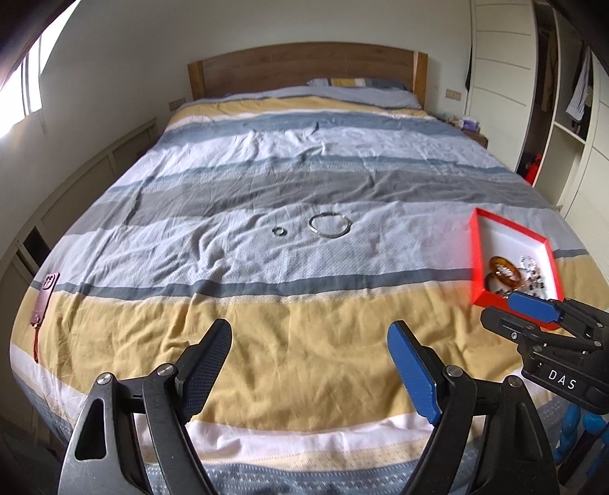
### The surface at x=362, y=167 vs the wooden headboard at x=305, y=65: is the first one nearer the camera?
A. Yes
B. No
A

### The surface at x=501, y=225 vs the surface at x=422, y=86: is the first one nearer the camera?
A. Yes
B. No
A

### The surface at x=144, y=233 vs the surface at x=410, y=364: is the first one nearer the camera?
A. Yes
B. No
B

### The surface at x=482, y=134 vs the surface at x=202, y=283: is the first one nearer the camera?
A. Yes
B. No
B

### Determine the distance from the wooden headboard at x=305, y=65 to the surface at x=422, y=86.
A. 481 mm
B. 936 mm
B

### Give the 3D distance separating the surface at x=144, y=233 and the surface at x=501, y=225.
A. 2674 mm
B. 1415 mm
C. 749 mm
C

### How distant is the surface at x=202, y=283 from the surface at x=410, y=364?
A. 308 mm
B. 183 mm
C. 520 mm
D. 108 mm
A

